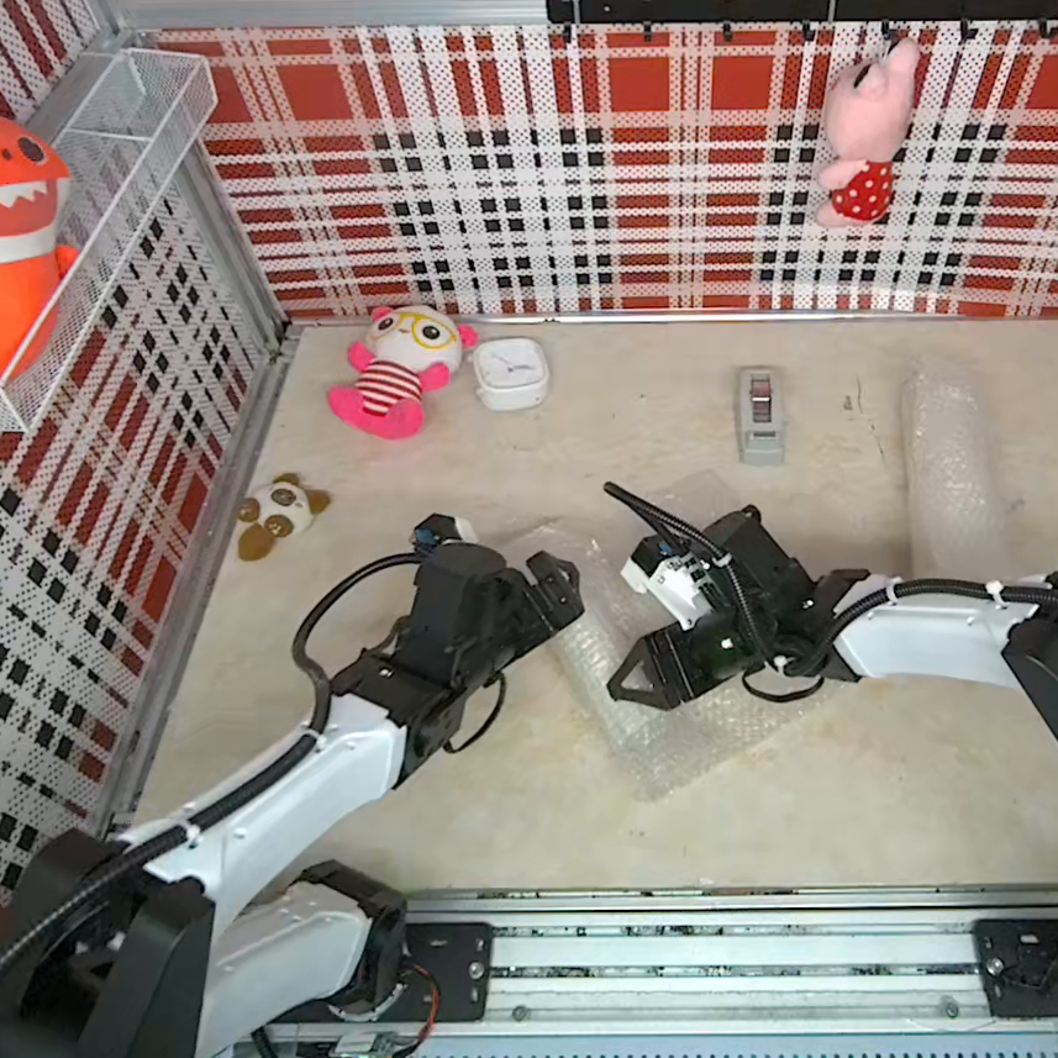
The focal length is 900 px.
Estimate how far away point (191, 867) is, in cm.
44.9
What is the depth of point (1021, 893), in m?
0.907
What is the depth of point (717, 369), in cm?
118.5
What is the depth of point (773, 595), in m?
0.737
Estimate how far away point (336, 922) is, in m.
0.616
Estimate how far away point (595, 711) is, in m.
0.858
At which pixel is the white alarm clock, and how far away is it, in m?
(512, 369), 1.141 m
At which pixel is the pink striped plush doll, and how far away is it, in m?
(409, 352), 1.118 m
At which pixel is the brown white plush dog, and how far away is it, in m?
(283, 508), 1.013 m
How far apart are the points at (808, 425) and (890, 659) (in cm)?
51.7
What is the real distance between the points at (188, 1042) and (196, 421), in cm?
80.4
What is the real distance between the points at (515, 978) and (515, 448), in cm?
55.8
